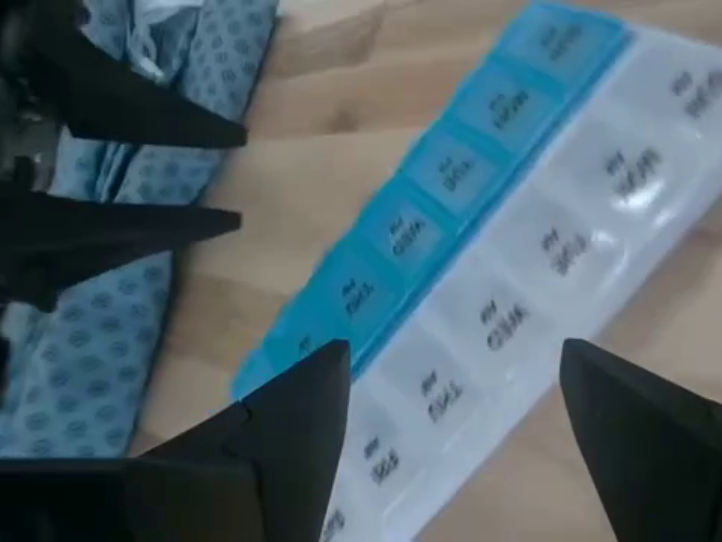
**Along the viewing direction, how far away is pixel (316, 205) (centimeters)? A rough figure will do.**
roughly 26 centimeters

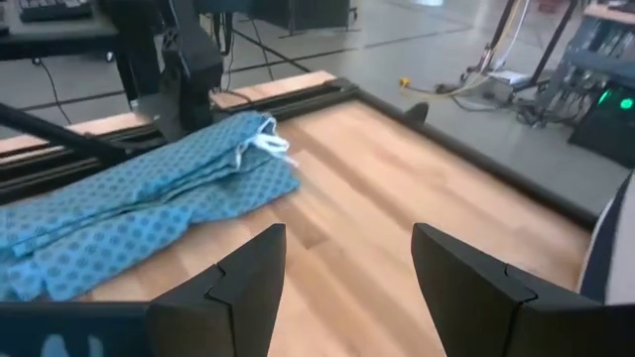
**Along the viewing direction, how far away is pixel (436, 80) (centimeters)? A rough figure will do.**
roughly 317 centimeters

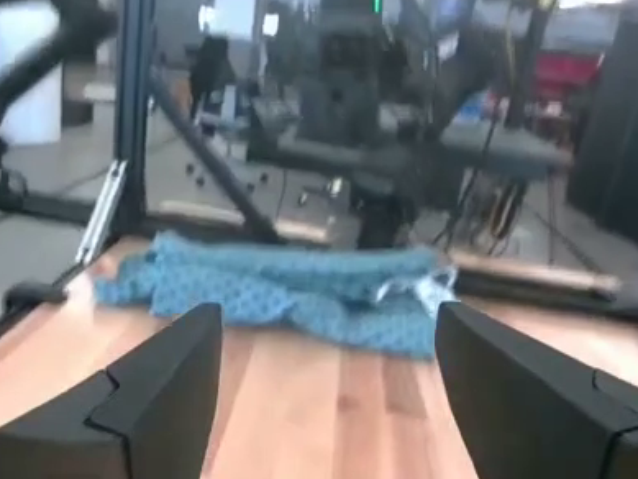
**Along the viewing direction, how far away is pixel (558, 297) (centimeters)? A rough figure will do.**
roughly 77 centimeters

